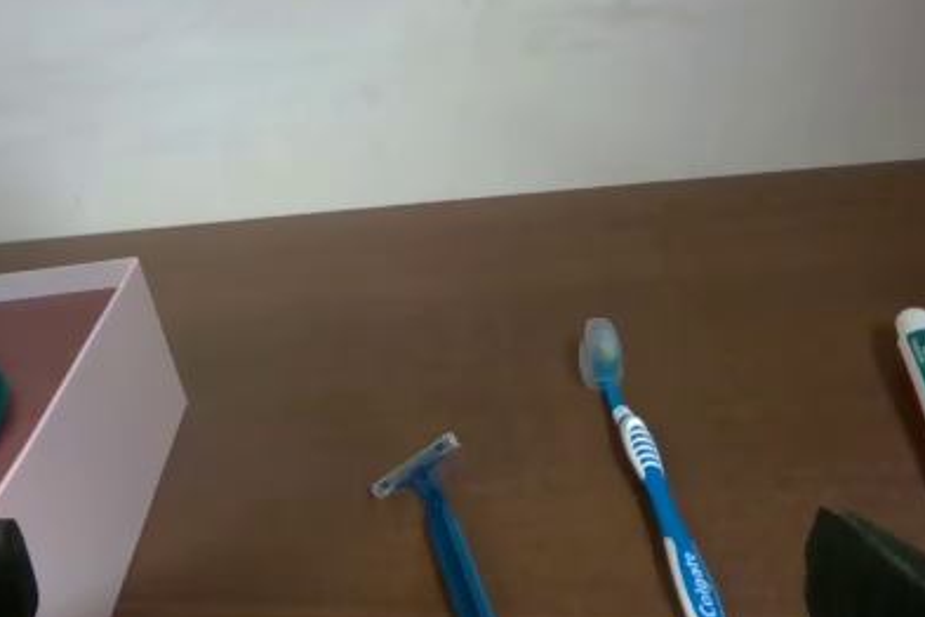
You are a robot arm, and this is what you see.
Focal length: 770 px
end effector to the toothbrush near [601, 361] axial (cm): 26.2
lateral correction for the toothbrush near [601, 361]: right
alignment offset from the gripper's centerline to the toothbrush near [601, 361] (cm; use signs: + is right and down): (10.1, 12.6)
